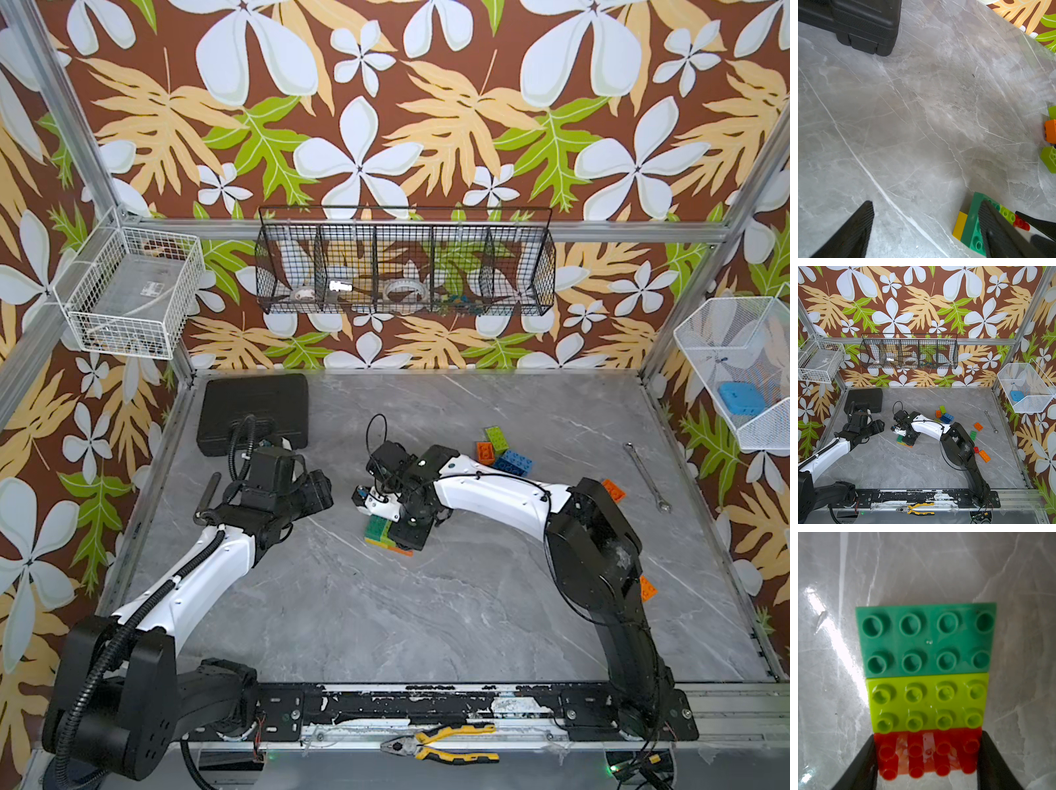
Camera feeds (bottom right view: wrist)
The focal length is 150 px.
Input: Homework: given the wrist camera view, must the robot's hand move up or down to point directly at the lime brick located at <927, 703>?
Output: Up.
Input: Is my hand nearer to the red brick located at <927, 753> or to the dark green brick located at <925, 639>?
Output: The red brick.
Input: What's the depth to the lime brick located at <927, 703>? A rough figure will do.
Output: Around 7 centimetres.
